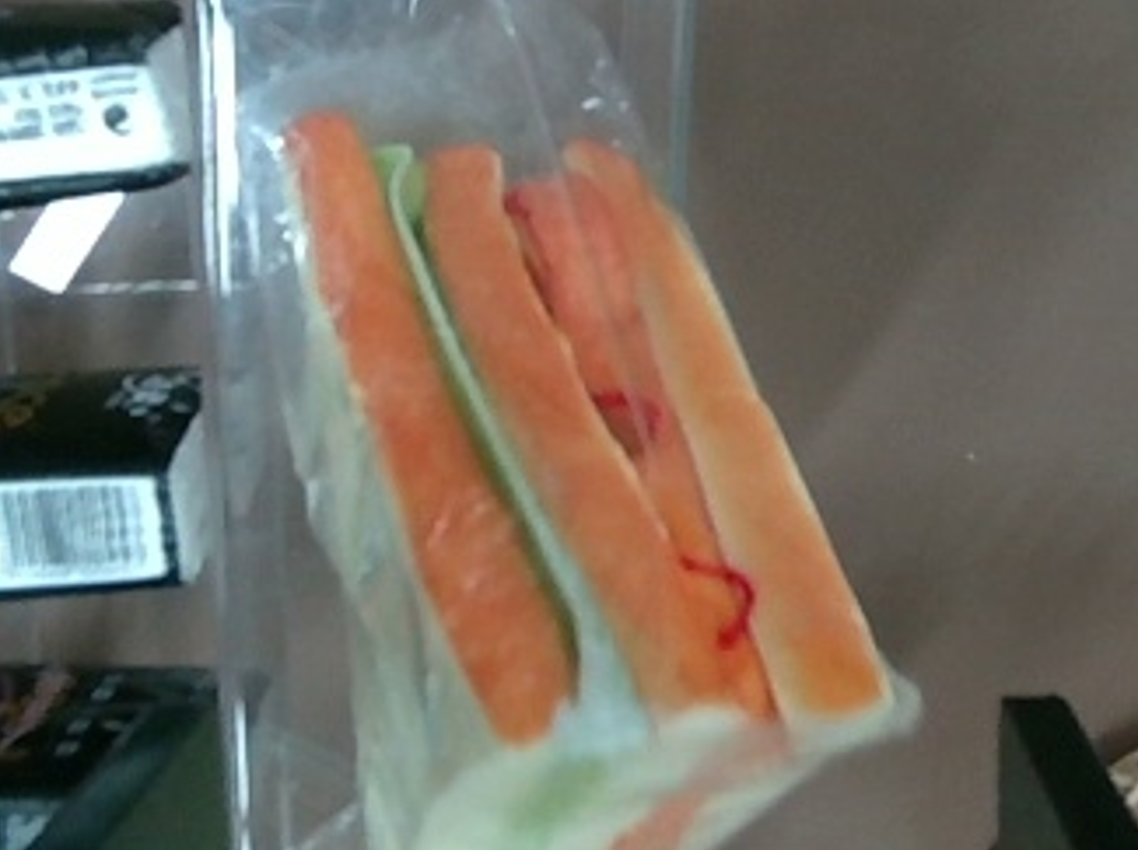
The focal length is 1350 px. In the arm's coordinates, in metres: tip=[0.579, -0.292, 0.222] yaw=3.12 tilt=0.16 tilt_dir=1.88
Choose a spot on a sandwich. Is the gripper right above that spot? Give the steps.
Sandwich: pixel (576, 529)
Going straight down, the gripper lands at: (624, 712)
Offset right in the image ≈ -0.005 m
Offset up in the image ≈ 0.018 m
Image right, in the arm's axes = (cos(yaw), sin(yaw)) = (cos(3.12), sin(3.12)) = (-1.000, 0.022)
Image up, in the arm's axes = (-sin(yaw), cos(yaw)) = (-0.022, -1.000)
Move = offset right × image right + offset up × image up = -0.005 × (-1.000, 0.022) + 0.018 × (-0.022, -1.000) = (0.005, -0.018) m
New position = tip + move = (0.579, -0.292) + (0.005, -0.018) = (0.584, -0.310) m
Length of the move = √(0.005² + (-0.018)²) = 0.019 m
Lined up (within 0.02 m)? 0.019 < 0.02, so yes
